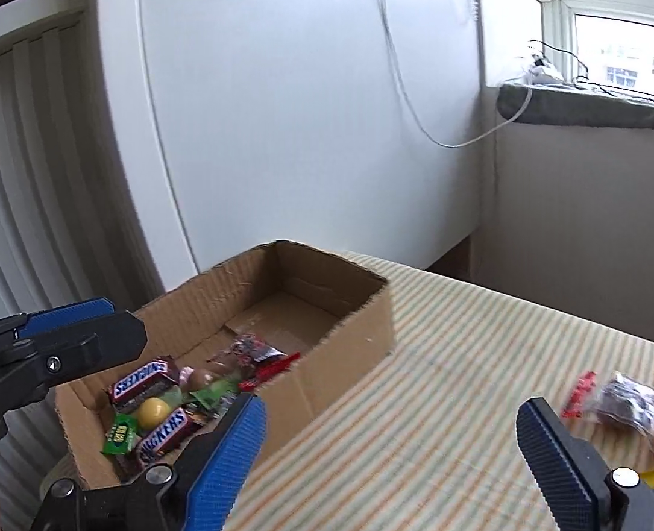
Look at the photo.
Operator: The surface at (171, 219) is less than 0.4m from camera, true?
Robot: yes
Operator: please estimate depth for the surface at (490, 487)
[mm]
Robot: 172mm
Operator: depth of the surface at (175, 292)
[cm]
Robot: 32.4cm
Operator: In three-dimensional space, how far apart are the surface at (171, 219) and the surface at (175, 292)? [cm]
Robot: 6.6cm
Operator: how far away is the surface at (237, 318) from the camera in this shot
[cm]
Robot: 36.4cm
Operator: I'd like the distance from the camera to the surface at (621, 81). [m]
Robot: 0.877m
